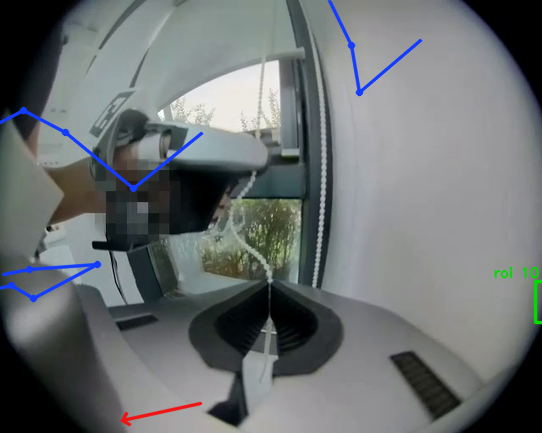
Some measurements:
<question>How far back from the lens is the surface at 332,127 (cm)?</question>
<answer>15.3</answer>
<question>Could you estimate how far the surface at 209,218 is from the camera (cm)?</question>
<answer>12.3</answer>
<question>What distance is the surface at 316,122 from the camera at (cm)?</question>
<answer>15.8</answer>
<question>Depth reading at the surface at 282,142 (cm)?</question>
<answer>20.7</answer>
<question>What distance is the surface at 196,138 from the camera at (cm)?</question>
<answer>6.7</answer>
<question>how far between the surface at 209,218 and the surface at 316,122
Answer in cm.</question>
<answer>19.8</answer>
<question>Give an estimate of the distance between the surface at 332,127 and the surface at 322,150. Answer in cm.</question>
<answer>3.8</answer>
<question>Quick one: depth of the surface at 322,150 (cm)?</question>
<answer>16.5</answer>
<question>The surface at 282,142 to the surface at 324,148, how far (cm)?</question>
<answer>7.9</answer>
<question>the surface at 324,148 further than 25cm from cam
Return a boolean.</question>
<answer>false</answer>
